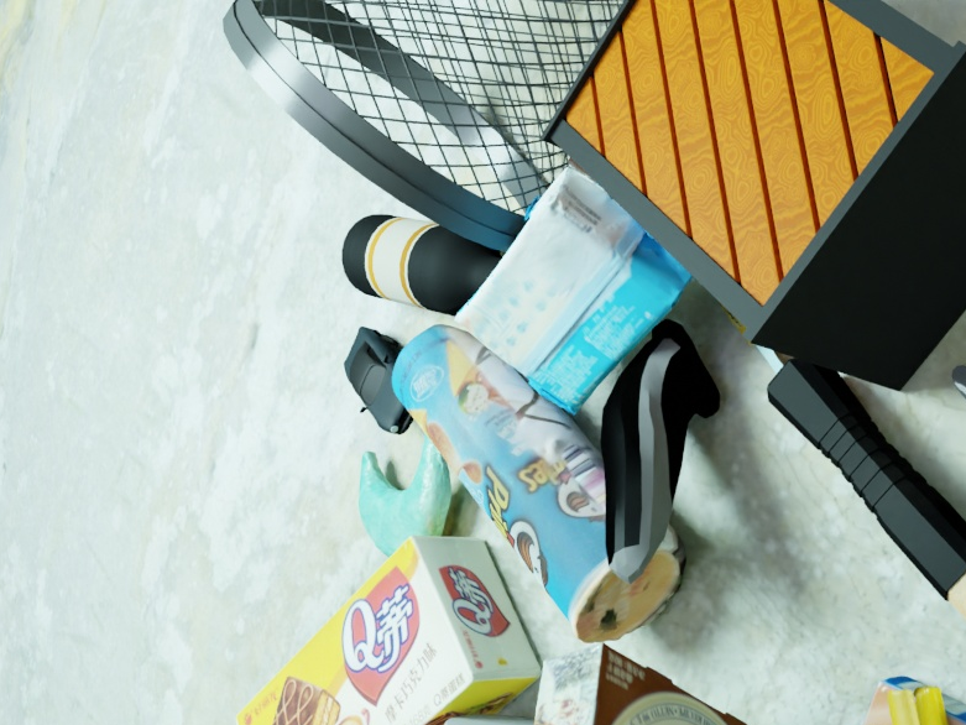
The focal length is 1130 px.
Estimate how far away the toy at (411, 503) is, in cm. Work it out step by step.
Opposite edges: (426, 438), (388, 556)
Actual size parallel to the image plane ≈ 8.5 cm
Apparent size = √((426 - 388)² + (556 - 438)²) = 124 px
Depth = focal length × actual size / apparent size = 1130 × 8.5 / 124 = 77.5 cm
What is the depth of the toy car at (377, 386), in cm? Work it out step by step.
Opposite edges: (368, 327), (383, 430)
Actual size parallel to the image plane ≈ 7.3 cm
Apparent size = √((383 - 368)² + (430 - 327)²) = 104 px
Depth = focal length × actual size / apparent size = 1130 × 7.3 / 104 = 79.3 cm
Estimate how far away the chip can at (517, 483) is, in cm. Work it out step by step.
Opposite edges: (424, 330), (646, 622)
Actual size parallel to the image plane ≈ 22.1 cm
Apparent size = √((646 - 424)² + (622 - 330)²) = 367 px
Depth = focal length × actual size / apparent size = 1130 × 22.1 / 367 = 68.0 cm
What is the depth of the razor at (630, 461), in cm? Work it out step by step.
Opposite edges: (693, 342), (605, 545)
Actual size parallel to the image plane ≈ 11.9 cm
Apparent size = √((693 - 605)² + (545 - 342)²) = 221 px
Depth = focal length × actual size / apparent size = 1130 × 11.9 / 221 = 60.8 cm
